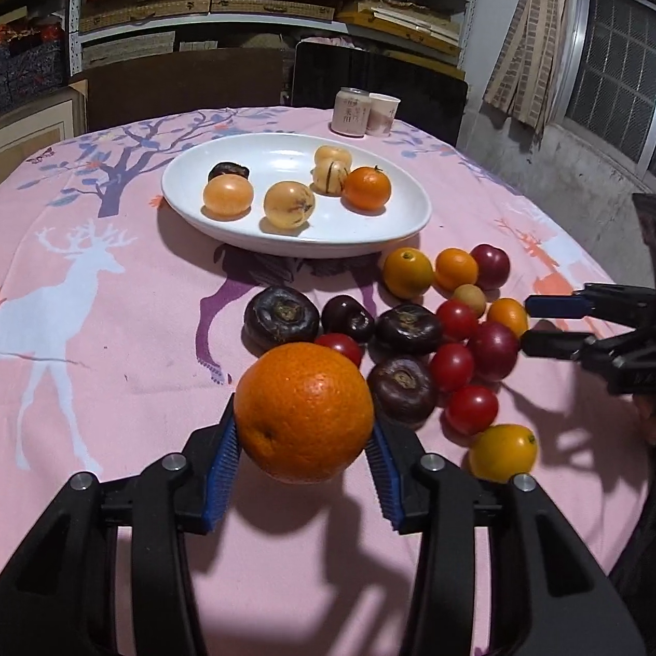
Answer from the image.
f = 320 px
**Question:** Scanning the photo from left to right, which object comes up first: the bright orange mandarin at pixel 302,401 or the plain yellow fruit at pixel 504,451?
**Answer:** The bright orange mandarin

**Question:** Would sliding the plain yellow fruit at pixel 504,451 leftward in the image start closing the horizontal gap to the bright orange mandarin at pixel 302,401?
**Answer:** Yes

